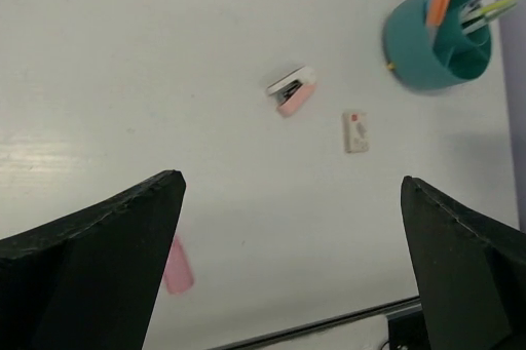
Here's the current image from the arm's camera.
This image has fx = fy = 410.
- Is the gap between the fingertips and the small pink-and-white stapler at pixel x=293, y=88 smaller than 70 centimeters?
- yes
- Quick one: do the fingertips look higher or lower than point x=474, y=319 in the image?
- higher
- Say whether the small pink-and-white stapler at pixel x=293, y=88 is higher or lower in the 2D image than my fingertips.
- higher
